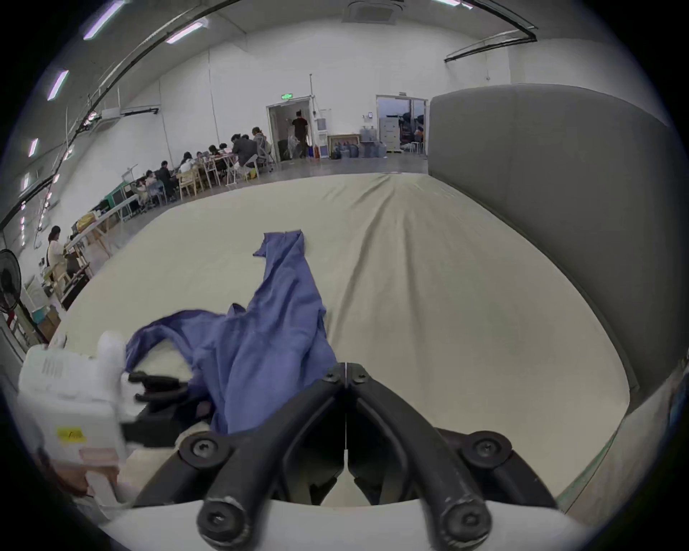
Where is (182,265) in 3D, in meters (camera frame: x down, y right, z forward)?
(-0.031, -0.476, 0.478)

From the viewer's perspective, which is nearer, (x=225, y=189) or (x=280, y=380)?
(x=280, y=380)

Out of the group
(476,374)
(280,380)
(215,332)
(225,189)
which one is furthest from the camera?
(225,189)

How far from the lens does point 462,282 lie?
0.354m

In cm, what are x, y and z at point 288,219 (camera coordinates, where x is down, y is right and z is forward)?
(-18.5, -18.4, 63.4)

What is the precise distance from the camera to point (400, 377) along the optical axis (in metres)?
0.231

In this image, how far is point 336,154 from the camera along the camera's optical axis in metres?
5.439

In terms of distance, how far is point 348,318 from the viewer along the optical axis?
312mm

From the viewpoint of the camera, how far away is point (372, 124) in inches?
209.80

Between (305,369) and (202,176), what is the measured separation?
6.114 meters

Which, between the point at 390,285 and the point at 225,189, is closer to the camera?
the point at 390,285

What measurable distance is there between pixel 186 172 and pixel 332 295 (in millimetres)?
5670

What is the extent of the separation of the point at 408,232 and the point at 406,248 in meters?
0.080

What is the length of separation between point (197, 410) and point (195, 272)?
0.377 m

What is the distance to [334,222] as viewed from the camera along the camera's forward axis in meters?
0.580

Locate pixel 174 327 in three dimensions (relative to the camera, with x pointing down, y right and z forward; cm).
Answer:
(9.7, -32.1, 28.9)

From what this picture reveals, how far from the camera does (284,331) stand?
282mm

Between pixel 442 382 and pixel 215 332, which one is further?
pixel 215 332

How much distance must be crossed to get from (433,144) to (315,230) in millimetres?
967

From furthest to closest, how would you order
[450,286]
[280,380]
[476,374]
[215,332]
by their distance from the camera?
[450,286]
[215,332]
[476,374]
[280,380]

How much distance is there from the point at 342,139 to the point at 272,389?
21.819 ft

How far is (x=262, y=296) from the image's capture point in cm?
34.1

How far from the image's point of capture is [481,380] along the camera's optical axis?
0.683ft
